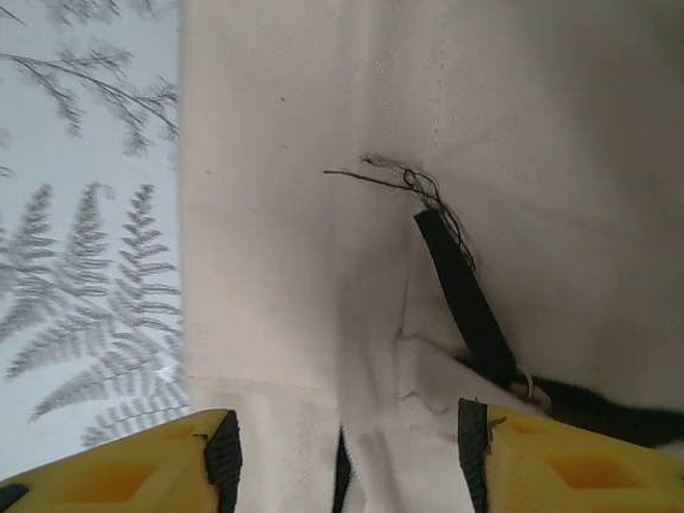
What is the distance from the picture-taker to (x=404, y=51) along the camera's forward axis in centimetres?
12.0

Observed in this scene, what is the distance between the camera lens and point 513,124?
0.117 metres

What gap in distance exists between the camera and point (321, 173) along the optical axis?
0.139 metres

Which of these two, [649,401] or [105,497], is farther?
[649,401]

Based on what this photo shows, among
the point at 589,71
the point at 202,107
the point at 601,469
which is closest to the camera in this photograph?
the point at 601,469

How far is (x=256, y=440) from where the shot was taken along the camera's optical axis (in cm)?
16.5

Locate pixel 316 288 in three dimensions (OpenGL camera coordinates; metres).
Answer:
(-0.008, -0.010, -0.147)

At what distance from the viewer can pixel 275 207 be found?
0.146 metres

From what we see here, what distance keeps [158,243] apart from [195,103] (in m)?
0.062

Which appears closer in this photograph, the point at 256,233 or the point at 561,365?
the point at 561,365

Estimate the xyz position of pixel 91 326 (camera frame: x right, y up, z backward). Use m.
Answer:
(-0.097, -0.027, -0.182)

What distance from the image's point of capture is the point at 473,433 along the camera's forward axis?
88mm

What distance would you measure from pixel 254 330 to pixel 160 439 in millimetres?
77

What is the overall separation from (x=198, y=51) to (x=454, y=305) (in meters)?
0.105

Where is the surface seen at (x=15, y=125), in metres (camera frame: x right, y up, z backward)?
(-0.123, 0.049, -0.175)

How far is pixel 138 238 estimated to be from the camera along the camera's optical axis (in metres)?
0.181

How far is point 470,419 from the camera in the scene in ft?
0.291

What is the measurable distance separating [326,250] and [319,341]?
0.098 feet

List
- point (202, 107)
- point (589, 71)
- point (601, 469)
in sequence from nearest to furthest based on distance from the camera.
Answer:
1. point (601, 469)
2. point (589, 71)
3. point (202, 107)

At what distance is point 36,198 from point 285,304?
108mm

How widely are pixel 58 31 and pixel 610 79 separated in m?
0.187

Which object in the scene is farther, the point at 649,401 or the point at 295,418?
the point at 295,418

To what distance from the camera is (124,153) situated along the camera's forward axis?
7.03 inches
